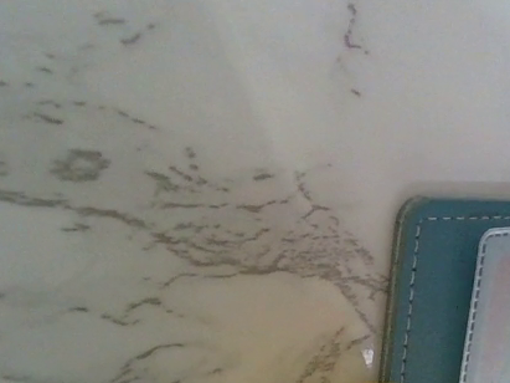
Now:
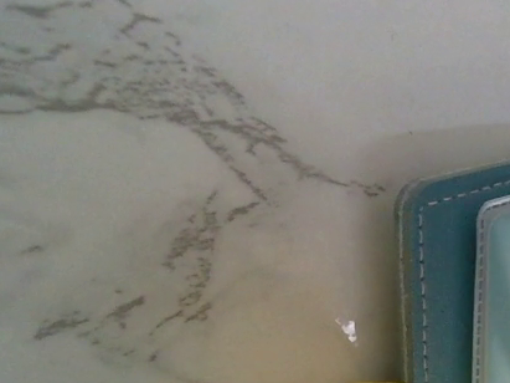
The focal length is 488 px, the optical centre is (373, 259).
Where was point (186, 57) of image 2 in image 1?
[341, 233]
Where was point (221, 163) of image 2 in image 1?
[350, 307]
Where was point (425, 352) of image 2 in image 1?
moved
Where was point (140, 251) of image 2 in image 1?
[284, 372]
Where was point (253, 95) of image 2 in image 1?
[380, 257]
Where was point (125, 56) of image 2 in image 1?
[302, 234]
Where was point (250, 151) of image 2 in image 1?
[371, 297]
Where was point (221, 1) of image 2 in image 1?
[371, 193]
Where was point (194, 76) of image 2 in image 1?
[343, 246]
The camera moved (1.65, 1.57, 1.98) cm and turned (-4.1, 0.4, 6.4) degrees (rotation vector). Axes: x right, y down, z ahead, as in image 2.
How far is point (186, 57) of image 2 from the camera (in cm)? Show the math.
Same point in image 1: (341, 233)
Lens distortion: small
With the camera's turn undone = (341, 233) rotated by (4.1, -0.4, -6.4) degrees = (333, 202)
Parallax in x = 333 - 186 = 147 px
Pixels from centre = 333 - 373 = -40 px
Depth = (focal length · move right - pixels from centre · move ahead) / parallax = (488 · 1.65 - (-40) · 1.98) / 147 = (805.2 - (-79.2)) / 147 = 884.4 / 147 = 6.0 cm
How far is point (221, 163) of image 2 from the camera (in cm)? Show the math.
Same point in image 1: (350, 307)
Lens distortion: small
With the camera's turn undone = (350, 307) rotated by (4.1, -0.4, -6.4) degrees = (350, 274)
Parallax in x = 350 - 221 = 129 px
Pixels from centre = 350 - 373 = -23 px
Depth = (focal length · move right - pixels from centre · move ahead) / parallax = (488 · 1.65 - (-23) · 1.98) / 129 = (805.2 - (-45.54)) / 129 = 850.74 / 129 = 6.6 cm
